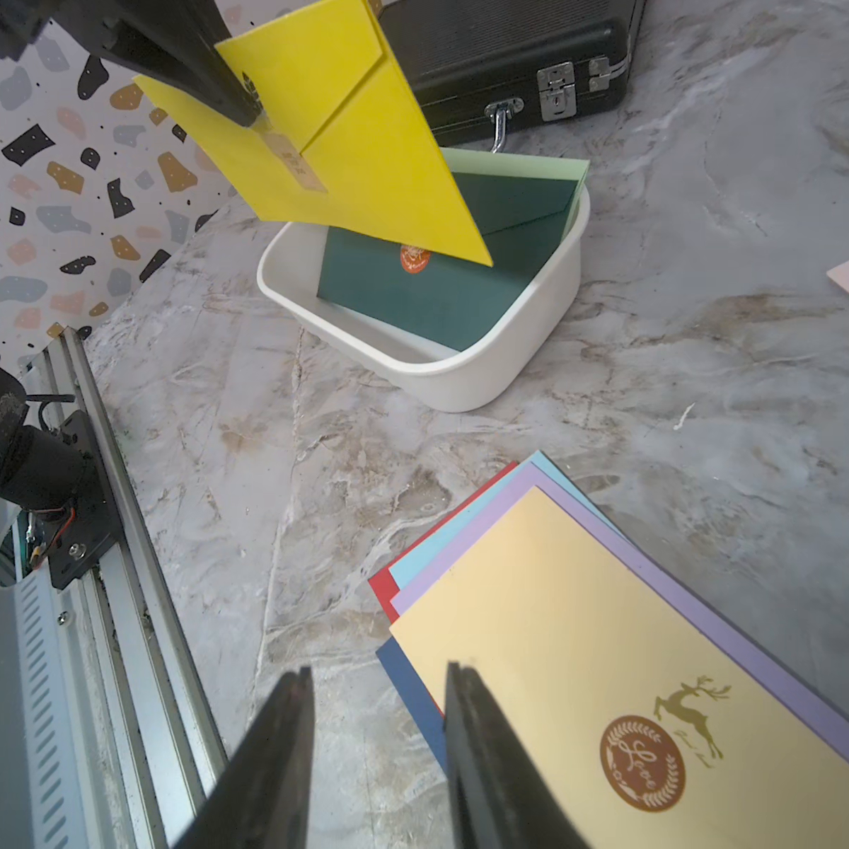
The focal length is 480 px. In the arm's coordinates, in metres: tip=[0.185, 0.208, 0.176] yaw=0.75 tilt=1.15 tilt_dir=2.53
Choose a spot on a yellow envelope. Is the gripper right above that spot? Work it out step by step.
Yellow envelope: pixel (339, 160)
Going straight down, the gripper lands at: (530, 754)
Gap right in the picture ≈ -0.022 m
Gap up in the picture ≈ 0.210 m
Picture right, in the arm's axes = (cos(yaw), sin(yaw)) = (cos(0.75), sin(0.75)) = (0.732, 0.682)
Picture up, in the arm's axes = (-sin(yaw), cos(yaw)) = (-0.682, 0.732)
Move = gap right × picture right + gap up × picture up = -0.022 × (0.732, 0.682) + 0.210 × (-0.682, 0.732) = (-0.159, 0.139) m
Target = tip + move = (0.185, 0.208) + (-0.159, 0.139) = (0.026, 0.347) m
Length of the move = √((-0.159)² + 0.139²) = 0.211 m
Lined up (within 0.02 m)? 0.211 ≥ 0.02, so no
